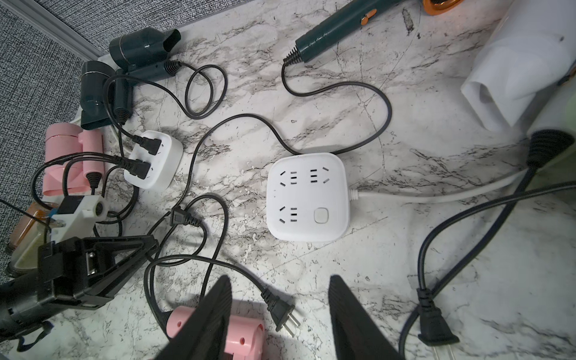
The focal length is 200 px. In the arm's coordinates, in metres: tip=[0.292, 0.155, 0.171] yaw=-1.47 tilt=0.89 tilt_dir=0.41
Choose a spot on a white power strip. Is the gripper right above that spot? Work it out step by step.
White power strip: at (307, 190)
Where the gripper would land: (329, 271)
Offset right in the picture ≈ -0.016 m
Offset up in the picture ≈ 0.084 m
Picture right, in the arm's axes = (cos(yaw), sin(yaw)) = (cos(-1.47), sin(-1.47)) = (0.101, -0.995)
Picture up, in the arm's axes = (-sin(yaw), cos(yaw)) = (0.995, 0.101)
Move = offset right · picture right + offset up · picture up = -0.016 · (0.101, -0.995) + 0.084 · (0.995, 0.101) = (0.082, 0.024) m
New position = tip + move = (0.292, 0.155) + (0.082, 0.024) = (0.374, 0.179) m
Distance to move = √(0.082² + 0.024²) = 0.085 m
Lined up (within 0.02 m)? 0.085 ≥ 0.02, so no
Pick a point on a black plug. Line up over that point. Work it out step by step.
Black plug: at (151, 144)
Where the gripper would land: (329, 271)
Offset right in the picture ≈ -0.289 m
Offset up in the picture ≈ 0.185 m
Picture right, in the arm's axes = (cos(yaw), sin(yaw)) = (cos(-1.47), sin(-1.47)) = (0.101, -0.995)
Picture up, in the arm's axes = (-sin(yaw), cos(yaw)) = (0.995, 0.101)
Move = offset right · picture right + offset up · picture up = -0.289 · (0.101, -0.995) + 0.185 · (0.995, 0.101) = (0.155, 0.306) m
New position = tip + move = (0.292, 0.155) + (0.155, 0.306) = (0.447, 0.461) m
Distance to move = √(0.155² + 0.306²) = 0.343 m
Already lined up (within 0.02 m)? 0.343 ≥ 0.02, so no
